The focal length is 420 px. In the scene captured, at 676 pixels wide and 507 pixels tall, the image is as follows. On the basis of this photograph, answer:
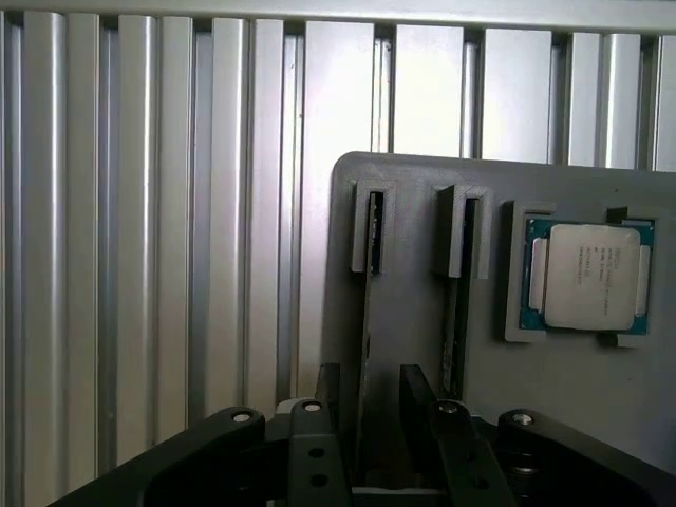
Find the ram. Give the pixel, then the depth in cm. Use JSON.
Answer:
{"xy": [367, 354], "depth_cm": 16.8}

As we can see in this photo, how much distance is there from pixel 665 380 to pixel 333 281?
0.15 meters

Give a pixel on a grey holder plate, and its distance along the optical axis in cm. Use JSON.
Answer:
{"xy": [412, 211], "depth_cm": 17.8}

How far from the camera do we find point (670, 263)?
0.18m

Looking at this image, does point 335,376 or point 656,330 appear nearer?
point 335,376

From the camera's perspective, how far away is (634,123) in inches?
7.38

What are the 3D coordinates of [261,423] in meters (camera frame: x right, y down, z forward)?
(-0.018, 0.040, 0.100)

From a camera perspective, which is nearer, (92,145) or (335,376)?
(335,376)

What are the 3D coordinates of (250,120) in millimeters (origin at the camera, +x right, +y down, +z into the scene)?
(-38, -61, 184)

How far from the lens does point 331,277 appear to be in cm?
18.0

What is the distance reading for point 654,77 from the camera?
18.8 cm

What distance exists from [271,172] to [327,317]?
2.69 inches

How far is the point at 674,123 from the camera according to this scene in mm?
188

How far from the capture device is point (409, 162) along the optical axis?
0.586 feet

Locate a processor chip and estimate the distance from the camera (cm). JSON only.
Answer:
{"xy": [590, 277], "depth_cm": 16.5}

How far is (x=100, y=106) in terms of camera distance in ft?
0.60

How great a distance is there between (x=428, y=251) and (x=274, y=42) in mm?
115

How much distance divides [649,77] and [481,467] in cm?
20.2

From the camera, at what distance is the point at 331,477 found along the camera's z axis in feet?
0.25

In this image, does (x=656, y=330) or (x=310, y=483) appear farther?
(x=656, y=330)
